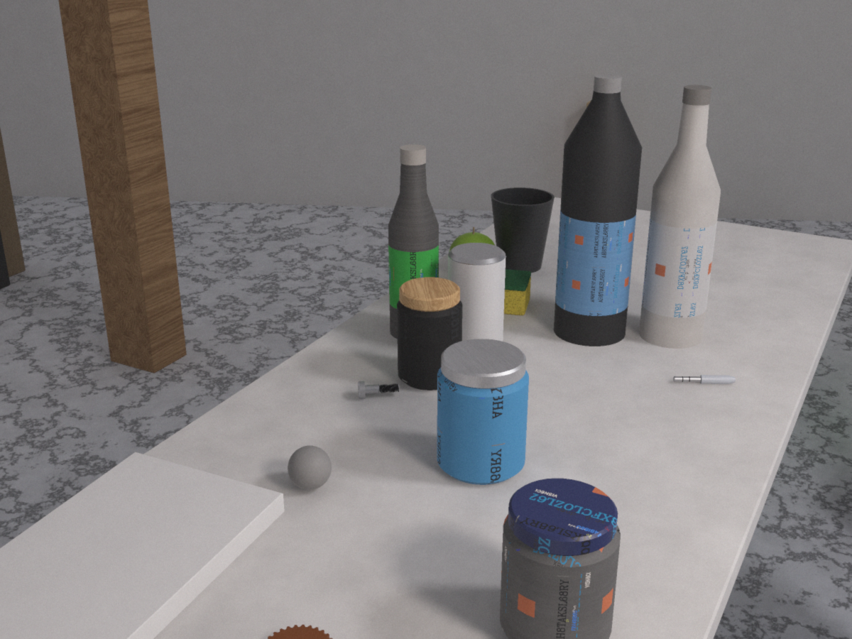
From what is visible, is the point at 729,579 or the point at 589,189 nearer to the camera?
the point at 729,579

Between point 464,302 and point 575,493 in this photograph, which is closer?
point 575,493

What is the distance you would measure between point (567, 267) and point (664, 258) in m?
0.112

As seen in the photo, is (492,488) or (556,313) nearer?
(492,488)

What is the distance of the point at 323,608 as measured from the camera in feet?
2.435

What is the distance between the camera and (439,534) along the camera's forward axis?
82.8 cm

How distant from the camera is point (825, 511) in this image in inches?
87.93

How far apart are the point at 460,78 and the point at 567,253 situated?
3120 millimetres

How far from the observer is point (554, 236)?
1543 millimetres

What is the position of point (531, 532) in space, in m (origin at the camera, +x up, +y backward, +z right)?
(-0.144, -0.656, 0.071)

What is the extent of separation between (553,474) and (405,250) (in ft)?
1.141

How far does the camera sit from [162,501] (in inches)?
32.97

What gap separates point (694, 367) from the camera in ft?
3.666

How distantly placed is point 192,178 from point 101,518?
378.0 cm

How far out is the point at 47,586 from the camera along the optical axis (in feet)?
2.414

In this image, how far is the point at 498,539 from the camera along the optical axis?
0.822m

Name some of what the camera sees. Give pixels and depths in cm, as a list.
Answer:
- cup [522,225]: 135.2 cm
- plug [706,379]: 107.4 cm

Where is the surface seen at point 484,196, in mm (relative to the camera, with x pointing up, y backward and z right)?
(544, -4311, 259)
